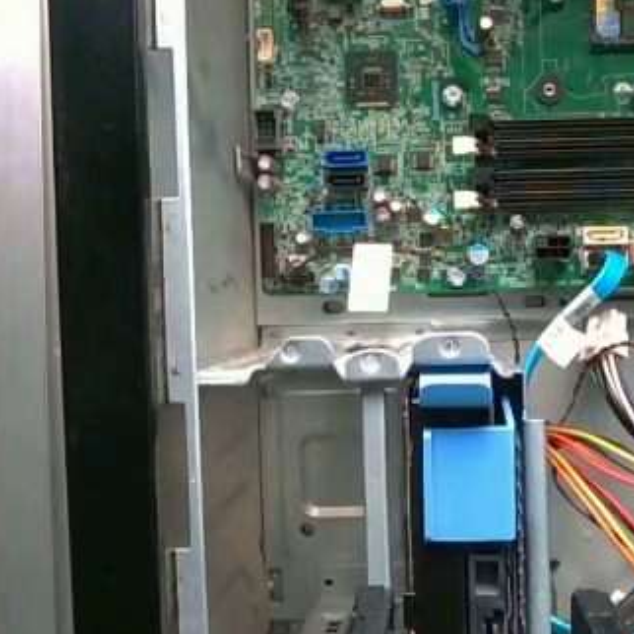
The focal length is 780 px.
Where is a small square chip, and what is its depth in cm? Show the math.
Position in the image: (373, 87)
Opposite edges: (372, 50), (372, 107)
Apparent span = 107 − 50 = 57 px
True span ≈ 2.3 cm
Depth = focal length × true span ÷ apparent span = 780 × 2.3 ÷ 57 = 31.5 cm
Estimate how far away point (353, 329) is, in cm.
32.1
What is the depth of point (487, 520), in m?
0.18
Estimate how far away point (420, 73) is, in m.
0.31
